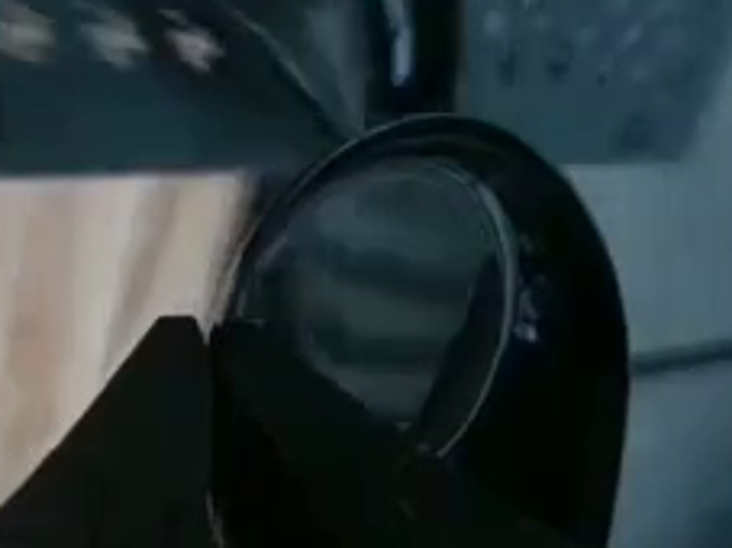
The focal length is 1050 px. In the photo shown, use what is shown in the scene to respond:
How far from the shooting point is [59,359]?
1.222ft

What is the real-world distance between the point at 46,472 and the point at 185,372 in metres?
0.022

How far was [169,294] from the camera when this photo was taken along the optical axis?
0.398 meters

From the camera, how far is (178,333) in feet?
0.332

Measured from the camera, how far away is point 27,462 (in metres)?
0.383

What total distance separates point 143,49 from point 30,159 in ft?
0.083

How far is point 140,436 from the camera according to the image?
0.253ft

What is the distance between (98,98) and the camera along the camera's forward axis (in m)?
0.160

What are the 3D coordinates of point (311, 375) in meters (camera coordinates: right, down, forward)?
(-0.005, 0.009, 0.093)

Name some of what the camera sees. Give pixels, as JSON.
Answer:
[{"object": "round glossy plate", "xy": [414, 272]}]

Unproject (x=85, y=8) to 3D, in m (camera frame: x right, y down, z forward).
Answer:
(-0.042, -0.040, 0.152)

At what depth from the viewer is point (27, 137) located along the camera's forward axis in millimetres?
154

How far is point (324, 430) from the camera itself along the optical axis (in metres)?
0.081
